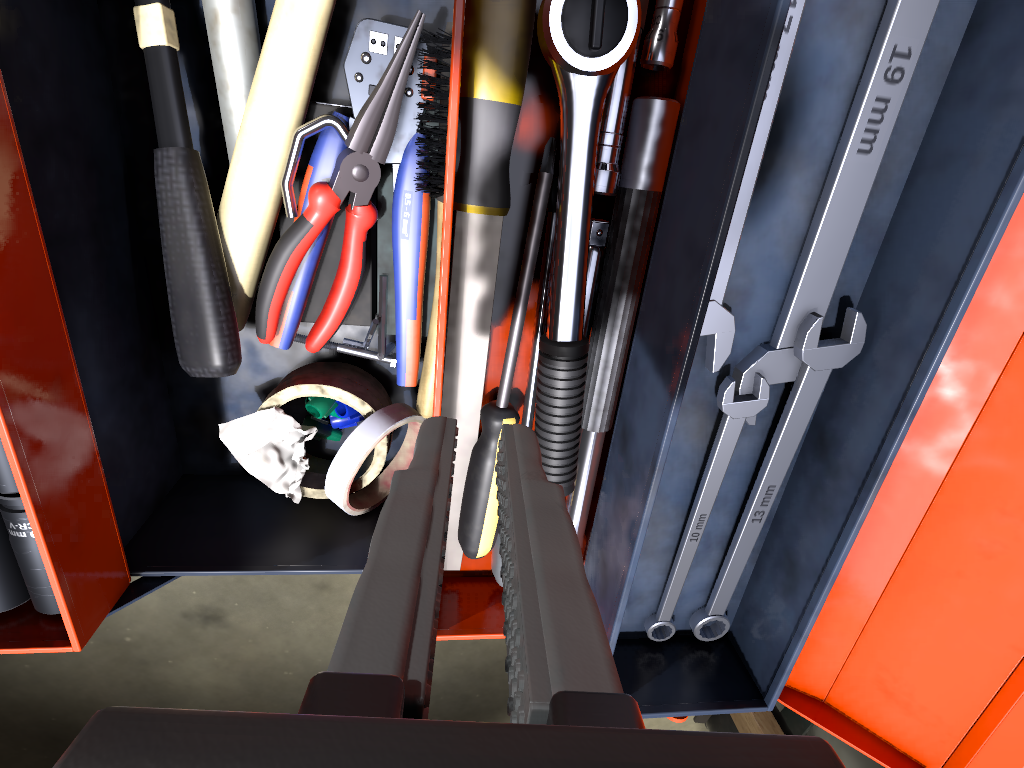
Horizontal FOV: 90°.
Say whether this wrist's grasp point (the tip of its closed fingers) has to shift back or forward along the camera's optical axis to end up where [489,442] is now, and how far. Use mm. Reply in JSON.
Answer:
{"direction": "forward", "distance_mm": 83}

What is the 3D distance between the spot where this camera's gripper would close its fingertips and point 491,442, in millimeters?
83

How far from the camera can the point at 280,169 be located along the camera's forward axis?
0.263 m

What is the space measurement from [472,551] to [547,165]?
0.193 m

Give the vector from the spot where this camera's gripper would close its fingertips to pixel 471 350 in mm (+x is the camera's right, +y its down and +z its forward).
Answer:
(-8, -36, 74)

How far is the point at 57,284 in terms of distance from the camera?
23.9cm

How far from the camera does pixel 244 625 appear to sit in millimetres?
1350

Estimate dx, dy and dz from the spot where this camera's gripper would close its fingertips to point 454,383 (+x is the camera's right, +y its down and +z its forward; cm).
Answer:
(-1.7, -2.0, 8.1)

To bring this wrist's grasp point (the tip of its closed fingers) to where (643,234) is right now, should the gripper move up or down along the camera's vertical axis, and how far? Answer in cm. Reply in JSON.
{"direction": "up", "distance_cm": 8.4}

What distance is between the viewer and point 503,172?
20.3cm

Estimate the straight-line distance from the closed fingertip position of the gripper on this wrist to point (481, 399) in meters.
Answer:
0.088

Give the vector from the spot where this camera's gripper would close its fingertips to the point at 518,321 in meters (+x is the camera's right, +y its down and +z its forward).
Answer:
(0.014, -0.048, 0.062)

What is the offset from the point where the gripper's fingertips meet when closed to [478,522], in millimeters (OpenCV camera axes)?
(-6, 52, 96)

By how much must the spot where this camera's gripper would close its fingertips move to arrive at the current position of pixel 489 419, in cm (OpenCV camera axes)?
(0.1, -0.3, 7.6)

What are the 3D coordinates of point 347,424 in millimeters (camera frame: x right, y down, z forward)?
(-116, 29, 360)

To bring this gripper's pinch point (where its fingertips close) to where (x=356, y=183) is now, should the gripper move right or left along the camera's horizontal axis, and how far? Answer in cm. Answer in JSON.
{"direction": "left", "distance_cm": 7.0}

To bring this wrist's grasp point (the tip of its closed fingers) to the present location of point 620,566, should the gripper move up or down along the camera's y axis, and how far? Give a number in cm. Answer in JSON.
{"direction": "down", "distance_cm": 5.6}

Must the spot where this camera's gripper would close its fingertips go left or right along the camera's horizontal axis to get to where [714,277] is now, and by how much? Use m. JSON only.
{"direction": "right", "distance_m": 0.073}
